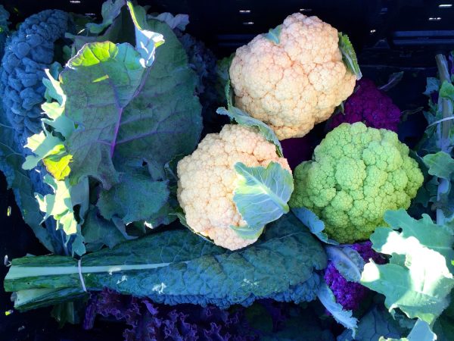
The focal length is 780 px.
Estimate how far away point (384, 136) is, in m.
0.96
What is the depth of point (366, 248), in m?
0.95
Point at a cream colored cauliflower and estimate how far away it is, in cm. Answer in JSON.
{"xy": [292, 76], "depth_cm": 91.3}
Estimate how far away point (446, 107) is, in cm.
100.5
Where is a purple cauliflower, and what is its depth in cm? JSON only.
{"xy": [368, 108], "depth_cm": 101.2}
